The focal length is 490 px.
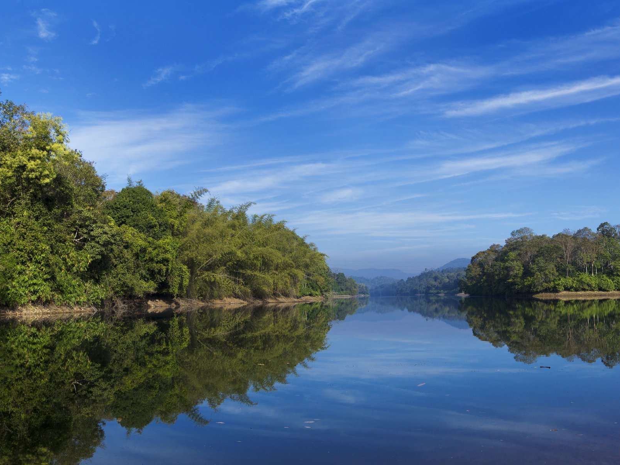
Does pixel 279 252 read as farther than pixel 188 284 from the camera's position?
Yes

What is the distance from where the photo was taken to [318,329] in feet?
71.8

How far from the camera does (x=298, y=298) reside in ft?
237

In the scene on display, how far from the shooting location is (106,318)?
91.2ft

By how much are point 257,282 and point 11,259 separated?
2823 centimetres

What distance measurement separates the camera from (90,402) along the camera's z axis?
7.98 metres

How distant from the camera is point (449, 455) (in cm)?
554

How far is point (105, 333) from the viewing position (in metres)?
18.7

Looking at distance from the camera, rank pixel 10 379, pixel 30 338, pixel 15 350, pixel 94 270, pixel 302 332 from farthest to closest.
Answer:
pixel 94 270 → pixel 302 332 → pixel 30 338 → pixel 15 350 → pixel 10 379

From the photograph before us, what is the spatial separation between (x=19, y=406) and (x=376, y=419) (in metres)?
5.55

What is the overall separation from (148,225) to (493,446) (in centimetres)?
3772

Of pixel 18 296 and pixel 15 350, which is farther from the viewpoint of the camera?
pixel 18 296

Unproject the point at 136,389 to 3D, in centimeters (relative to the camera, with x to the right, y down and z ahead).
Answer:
(-319, 288, 884)

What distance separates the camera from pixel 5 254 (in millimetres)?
25239

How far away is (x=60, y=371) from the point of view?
34.8ft

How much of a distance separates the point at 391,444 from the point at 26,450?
4.30m

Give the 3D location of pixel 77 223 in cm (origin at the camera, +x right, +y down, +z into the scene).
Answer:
(-1486, -60, 3078)

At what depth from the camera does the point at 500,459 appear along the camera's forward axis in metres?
5.37

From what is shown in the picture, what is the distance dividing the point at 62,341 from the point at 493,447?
1427cm

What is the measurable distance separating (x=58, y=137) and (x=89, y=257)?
7880 millimetres

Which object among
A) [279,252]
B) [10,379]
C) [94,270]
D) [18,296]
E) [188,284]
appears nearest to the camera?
[10,379]

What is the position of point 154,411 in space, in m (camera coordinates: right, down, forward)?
(-2.40, 2.76, 7.42)

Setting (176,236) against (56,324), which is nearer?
(56,324)
